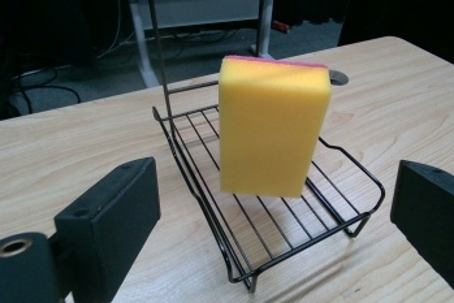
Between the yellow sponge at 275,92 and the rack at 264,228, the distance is 139 mm.
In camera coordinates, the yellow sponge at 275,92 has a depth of 170 mm.
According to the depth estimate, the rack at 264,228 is 262 mm from the camera.
